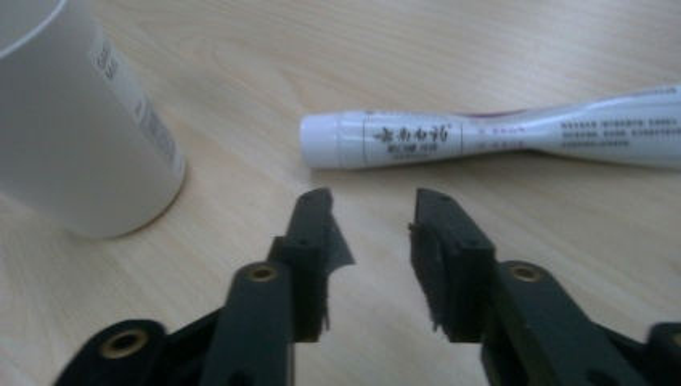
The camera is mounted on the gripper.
Prompt: What is the true 3D distance from pixel [636, 119] to pixel [407, 303]?
Response: ~12.9 cm

Prompt: Distance from camera to pixel [278, 192]: does it exceed 28 cm? Return a boolean.
Response: false

Prompt: Let me know whether pixel [579, 295] is farther from the camera than 6 cm. Return a boolean.
Response: true

